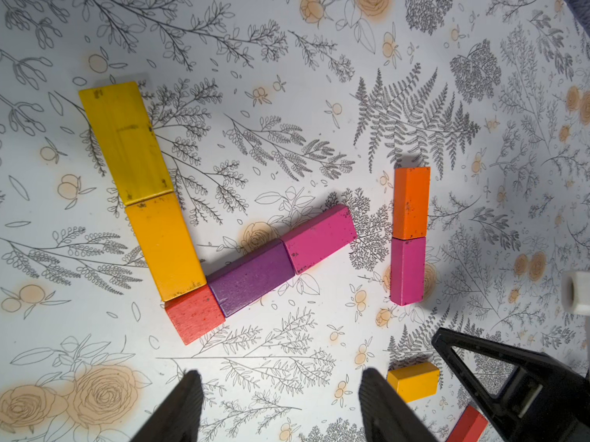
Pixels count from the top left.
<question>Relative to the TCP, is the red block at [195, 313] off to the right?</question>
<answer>No.</answer>
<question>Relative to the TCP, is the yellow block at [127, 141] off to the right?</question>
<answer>No.</answer>
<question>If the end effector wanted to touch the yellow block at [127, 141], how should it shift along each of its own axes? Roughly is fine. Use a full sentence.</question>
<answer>The hand-frame displacement from the fingertips to the yellow block at [127, 141] is 0.08 meters left, 0.06 meters up and 0.09 meters forward.</answer>
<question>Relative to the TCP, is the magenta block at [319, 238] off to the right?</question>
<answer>Yes.</answer>
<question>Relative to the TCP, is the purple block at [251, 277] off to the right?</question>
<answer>No.</answer>
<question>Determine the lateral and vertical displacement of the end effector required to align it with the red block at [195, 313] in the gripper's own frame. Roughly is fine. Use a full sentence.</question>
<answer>The alignment correction needed for the red block at [195, 313] in the gripper's own frame is 0.06 meters left and 0.04 meters down.</answer>
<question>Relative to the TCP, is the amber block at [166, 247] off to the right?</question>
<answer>No.</answer>
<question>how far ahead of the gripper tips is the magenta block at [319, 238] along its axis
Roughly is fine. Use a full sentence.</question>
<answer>Only counting the approach direction, the magenta block at [319, 238] is forward of the fingertip plane by 0.12 meters.</answer>
